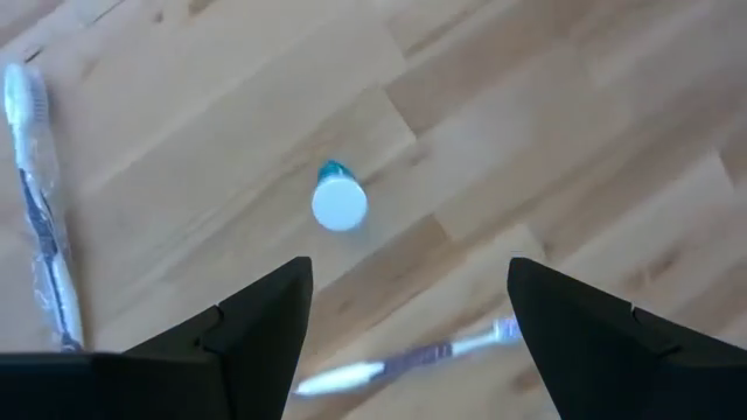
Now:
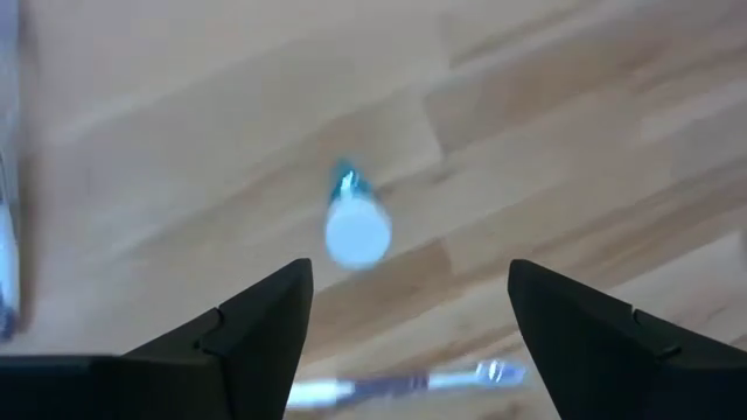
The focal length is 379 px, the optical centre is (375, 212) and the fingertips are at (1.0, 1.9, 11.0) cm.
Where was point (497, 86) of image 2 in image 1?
[449, 67]
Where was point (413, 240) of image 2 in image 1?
[407, 221]
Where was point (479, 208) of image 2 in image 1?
[459, 179]
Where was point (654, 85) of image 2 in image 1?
[589, 39]
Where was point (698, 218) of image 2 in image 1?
[672, 148]
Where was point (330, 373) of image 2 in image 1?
[360, 354]
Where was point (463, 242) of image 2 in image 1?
[454, 213]
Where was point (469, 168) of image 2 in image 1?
[441, 146]
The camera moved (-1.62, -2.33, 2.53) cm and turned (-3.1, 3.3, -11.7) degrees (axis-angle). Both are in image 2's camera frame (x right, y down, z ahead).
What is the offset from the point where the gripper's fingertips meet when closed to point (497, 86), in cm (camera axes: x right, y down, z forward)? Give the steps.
In image 1: (449, 67)
Lens distortion: small
With the camera's turn undone = (449, 67) rotated by (3.1, -3.3, 11.7) degrees = (458, 61)
Shift in x = 458 - 497 = -39 px
Pixels from centre = 458 - 375 = 83 px
Depth = (focal length * move right - pixels from centre * move ahead) / shift = (379 * (-1.62) - 83 * 2.53) / (-39) = (-613.98 - 209.99) / (-39) = -823.97 / (-39) = 21.1 cm
Right of the camera = (x - centre x) * depth / focal length = (497 - 375) * 21.1 / 379 = 6.8 cm
Down from the camera = (y - centre y) * depth / focal length = (86 - 212) * 21.1 / 379 = -7.0 cm
Offset = (right, down, depth) - fingertips = (6.8, -7.0, 21.1) - (1.0, 1.9, 11.0) = (5.8, -8.9, 10.1) cm
Between the fingers? no
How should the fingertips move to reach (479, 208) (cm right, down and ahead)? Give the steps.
In image 1: (459, 179)
Lens distortion: small
With the camera's turn undone = (459, 179) rotated by (3.1, -3.3, 11.7) degrees = (444, 174)
Shift in x = 444 - 479 = -35 px
Pixels from centre = 444 - 375 = 69 px
Depth = (focal length * move right - pixels from centre * move ahead) / shift = (379 * (-1.62) - 69 * 2.53) / (-35) = (-613.98 - 174.57) / (-35) = -788.55 / (-35) = 22.5 cm
Right of the camera = (x - centre x) * depth / focal length = (479 - 375) * 22.5 / 379 = 6.2 cm
Down from the camera = (y - centre y) * depth / focal length = (208 - 212) * 22.5 / 379 = -0.2 cm
Offset = (right, down, depth) - fingertips = (6.2, -0.2, 22.5) - (1.0, 1.9, 11.0) = (5.2, -2.1, 11.5) cm
Between the fingers? no
